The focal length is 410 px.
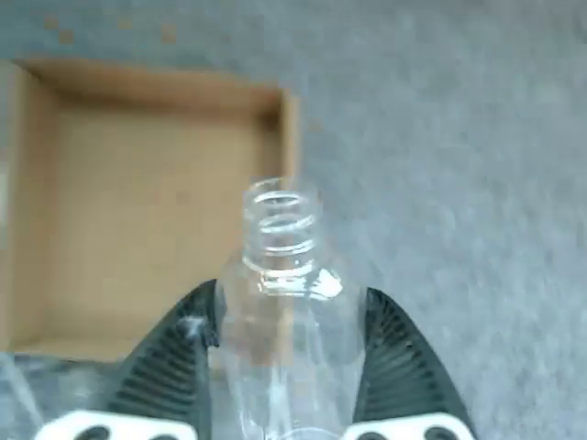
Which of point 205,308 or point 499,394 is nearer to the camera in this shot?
point 205,308

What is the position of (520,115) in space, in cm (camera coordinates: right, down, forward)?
(15.0, -7.3, 28.9)

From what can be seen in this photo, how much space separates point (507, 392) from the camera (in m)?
0.28

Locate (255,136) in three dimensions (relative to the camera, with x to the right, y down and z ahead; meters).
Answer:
(-0.031, -0.054, 0.266)

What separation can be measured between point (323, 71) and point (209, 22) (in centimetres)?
7.9

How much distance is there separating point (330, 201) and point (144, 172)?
0.391 feet

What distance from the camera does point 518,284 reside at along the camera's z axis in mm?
285

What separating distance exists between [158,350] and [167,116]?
0.20 m

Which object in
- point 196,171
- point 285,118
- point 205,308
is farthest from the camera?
point 196,171

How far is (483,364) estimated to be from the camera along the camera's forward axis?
0.920 feet

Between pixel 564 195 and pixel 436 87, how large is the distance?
0.12 meters

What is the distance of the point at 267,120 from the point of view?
0.873 feet

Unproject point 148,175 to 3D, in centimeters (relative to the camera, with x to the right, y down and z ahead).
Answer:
(-9.8, -2.8, 25.9)

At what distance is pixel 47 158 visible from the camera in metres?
0.25

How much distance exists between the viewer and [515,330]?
0.28 meters

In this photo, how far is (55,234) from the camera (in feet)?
0.83

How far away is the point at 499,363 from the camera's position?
282mm

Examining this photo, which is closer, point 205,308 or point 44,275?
point 205,308

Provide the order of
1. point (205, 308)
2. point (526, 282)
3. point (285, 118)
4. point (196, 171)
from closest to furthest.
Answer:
point (205, 308) → point (285, 118) → point (196, 171) → point (526, 282)

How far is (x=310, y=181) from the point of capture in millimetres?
271

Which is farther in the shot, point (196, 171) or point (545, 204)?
point (545, 204)

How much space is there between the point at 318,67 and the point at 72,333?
226 millimetres

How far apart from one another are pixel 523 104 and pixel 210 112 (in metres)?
0.21
